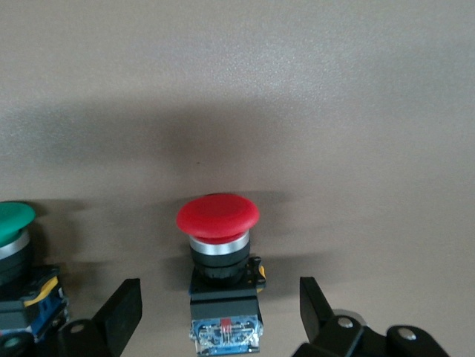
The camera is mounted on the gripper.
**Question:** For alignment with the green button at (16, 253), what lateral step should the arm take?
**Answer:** left 9.5 cm

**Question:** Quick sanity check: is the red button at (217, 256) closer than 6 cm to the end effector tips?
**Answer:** yes

